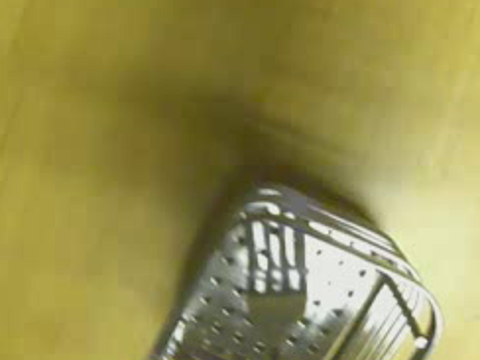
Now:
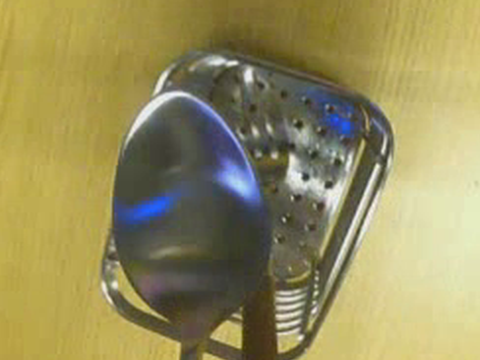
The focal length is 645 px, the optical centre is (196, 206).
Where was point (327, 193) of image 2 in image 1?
[335, 319]
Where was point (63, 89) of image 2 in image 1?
[70, 167]
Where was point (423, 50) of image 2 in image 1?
[454, 181]
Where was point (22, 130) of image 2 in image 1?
[20, 203]
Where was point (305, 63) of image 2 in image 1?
[331, 177]
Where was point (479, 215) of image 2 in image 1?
[473, 339]
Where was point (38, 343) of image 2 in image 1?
out of view
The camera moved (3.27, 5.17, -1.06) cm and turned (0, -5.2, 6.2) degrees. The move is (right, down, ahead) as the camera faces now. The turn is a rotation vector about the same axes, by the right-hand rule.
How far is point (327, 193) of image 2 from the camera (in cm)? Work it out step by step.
Match in image 1: (335, 319)
Lens distortion: too large to triangulate
Depth by eye ≈ 27.7 cm
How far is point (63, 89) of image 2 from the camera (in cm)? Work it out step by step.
Match in image 1: (70, 167)
Lens distortion: too large to triangulate
Depth by eye ≈ 31.6 cm
